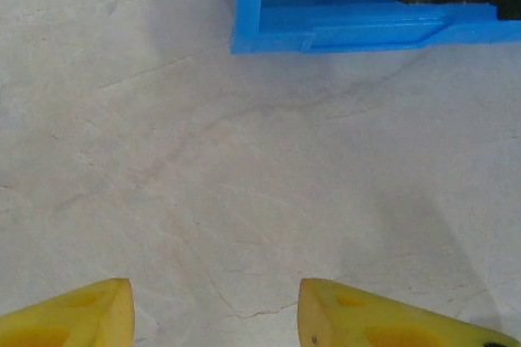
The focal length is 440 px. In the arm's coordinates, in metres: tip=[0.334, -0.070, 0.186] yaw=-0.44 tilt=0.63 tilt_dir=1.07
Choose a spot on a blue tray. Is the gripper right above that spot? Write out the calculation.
Blue tray: at (285, 10)
Where the gripper would land: (200, 245)
Offset right in the picture ≈ 0.042 m
Offset up in the picture ≈ 0.119 m
Picture right, in the arm's axes = (cos(yaw), sin(yaw)) = (cos(-0.44), sin(-0.44)) = (0.905, -0.426)
Picture up, in the arm's axes = (-sin(yaw), cos(yaw)) = (0.426, 0.905)
Move = offset right · picture right + offset up · picture up = 0.042 · (0.905, -0.426) + 0.119 · (0.426, 0.905) = (0.089, 0.090) m
Target = tip + move = (0.334, -0.070) + (0.089, 0.090) = (0.423, 0.020) m
Length of the move = √(0.089² + 0.090²) = 0.127 m
Lined up (within 0.02 m)? 0.127 ≥ 0.02, so no
